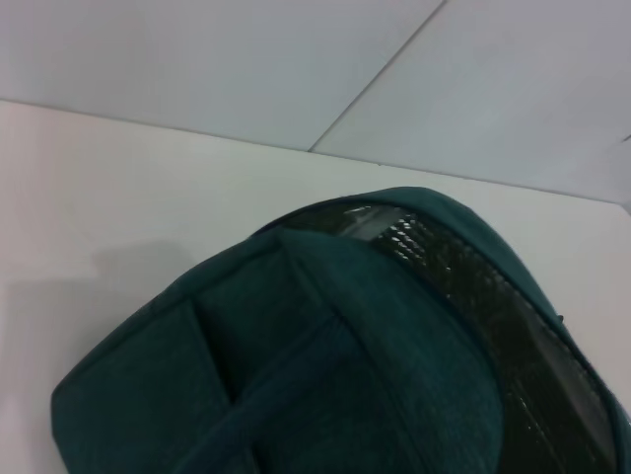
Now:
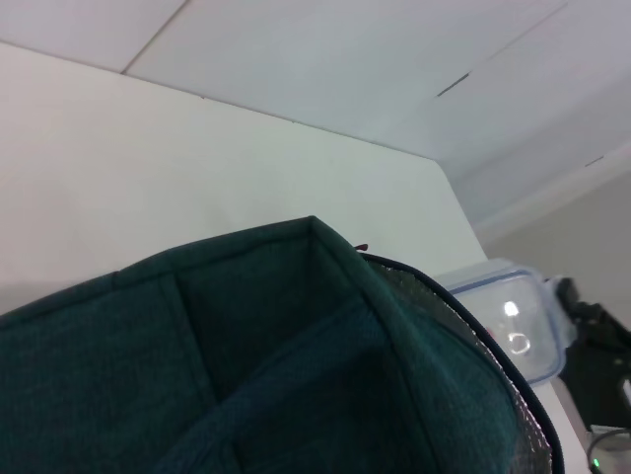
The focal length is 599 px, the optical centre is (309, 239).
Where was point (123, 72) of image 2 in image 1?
[310, 150]
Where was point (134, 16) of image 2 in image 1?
[323, 102]
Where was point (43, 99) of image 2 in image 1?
[246, 183]
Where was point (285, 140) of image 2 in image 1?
[457, 198]
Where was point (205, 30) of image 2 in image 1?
[385, 106]
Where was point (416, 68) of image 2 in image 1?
[599, 117]
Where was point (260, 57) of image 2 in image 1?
[436, 124]
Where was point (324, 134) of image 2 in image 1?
[497, 188]
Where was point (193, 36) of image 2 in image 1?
[374, 112]
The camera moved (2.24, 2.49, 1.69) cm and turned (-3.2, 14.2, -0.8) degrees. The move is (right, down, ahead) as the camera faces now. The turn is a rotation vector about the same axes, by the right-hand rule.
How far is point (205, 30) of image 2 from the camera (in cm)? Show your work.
Same point in image 1: (385, 106)
Lens distortion: small
Without the rotation = (385, 106) rotated by (3.2, -14.2, 0.8) degrees = (238, 70)
Parallax in y = 70 − 30 = 40 px
Pixels from centre = 70 − 239 = -169 px
Depth = (focal length × move down − pixels from centre × move ahead) / parallax = (599 × 2.49 − (-169) × 1.69) / 40 = (1491.51 − (-285.61)) / 40 = 1777.12 / 40 = 44.4 cm
